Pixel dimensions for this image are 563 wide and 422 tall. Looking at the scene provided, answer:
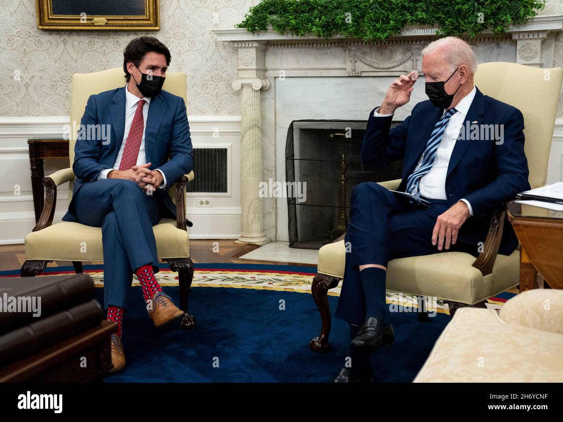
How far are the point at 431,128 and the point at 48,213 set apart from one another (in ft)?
5.91

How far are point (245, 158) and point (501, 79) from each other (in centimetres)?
240

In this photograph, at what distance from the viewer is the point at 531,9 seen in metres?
3.76

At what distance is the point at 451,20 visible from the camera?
382 centimetres

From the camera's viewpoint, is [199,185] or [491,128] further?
[199,185]

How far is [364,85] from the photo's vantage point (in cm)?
447

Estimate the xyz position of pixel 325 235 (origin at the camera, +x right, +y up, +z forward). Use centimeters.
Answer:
(34, -19, 473)

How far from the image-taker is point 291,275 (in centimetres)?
380

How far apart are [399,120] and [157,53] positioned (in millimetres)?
1987

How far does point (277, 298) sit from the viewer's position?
10.8 feet

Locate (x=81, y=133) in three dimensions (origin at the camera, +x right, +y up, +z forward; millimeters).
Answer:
(-974, 380, 2990)

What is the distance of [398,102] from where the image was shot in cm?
257

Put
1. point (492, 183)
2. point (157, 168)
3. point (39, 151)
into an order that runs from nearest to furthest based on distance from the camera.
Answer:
point (492, 183)
point (157, 168)
point (39, 151)

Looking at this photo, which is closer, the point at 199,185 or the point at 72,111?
the point at 72,111

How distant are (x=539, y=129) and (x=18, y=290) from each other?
203cm

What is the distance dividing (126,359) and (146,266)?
1.27 feet

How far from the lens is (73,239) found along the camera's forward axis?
2687 millimetres

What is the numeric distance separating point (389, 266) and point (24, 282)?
1244mm

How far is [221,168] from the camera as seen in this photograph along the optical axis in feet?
16.3

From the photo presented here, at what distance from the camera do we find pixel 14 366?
152cm

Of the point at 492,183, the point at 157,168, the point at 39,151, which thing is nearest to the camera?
the point at 492,183

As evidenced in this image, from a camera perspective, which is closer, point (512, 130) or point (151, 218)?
point (512, 130)

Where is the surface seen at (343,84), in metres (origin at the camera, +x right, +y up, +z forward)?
(0.46, 0.93, 4.52)
